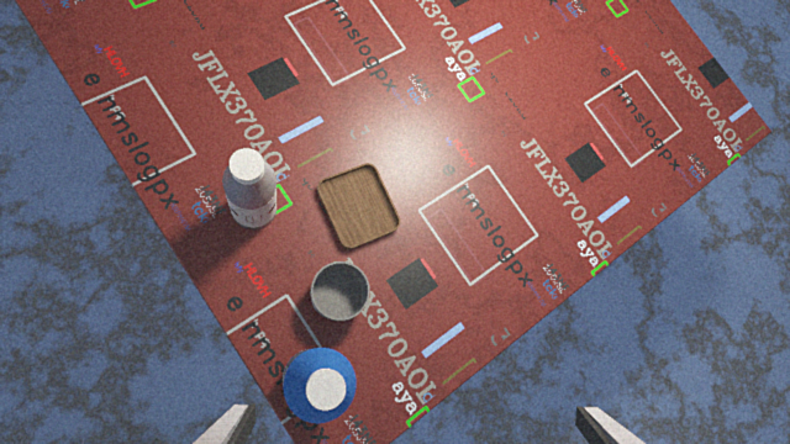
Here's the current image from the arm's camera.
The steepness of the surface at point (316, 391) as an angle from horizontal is 0°.
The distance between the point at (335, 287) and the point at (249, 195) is 6.5 inches.
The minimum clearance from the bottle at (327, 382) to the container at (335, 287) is 1.3 inches.
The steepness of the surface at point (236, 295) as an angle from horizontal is 0°.
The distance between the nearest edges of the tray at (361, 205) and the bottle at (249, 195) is 2.0 inches.
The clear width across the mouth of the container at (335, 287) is 2.4 inches.
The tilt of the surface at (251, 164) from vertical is 90°.
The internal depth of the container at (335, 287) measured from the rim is 1.4 inches.
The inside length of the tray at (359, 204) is 3.5 inches.
